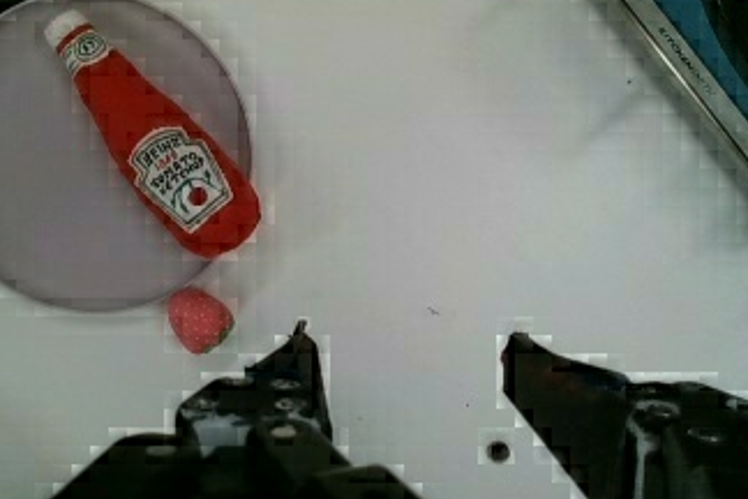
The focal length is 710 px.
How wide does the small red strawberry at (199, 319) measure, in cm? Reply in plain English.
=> The span of the small red strawberry at (199, 319) from edge to edge is 4.8 centimeters.
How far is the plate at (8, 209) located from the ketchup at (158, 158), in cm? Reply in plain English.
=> The segment joining the plate at (8, 209) and the ketchup at (158, 158) has a length of 13.9 centimeters.
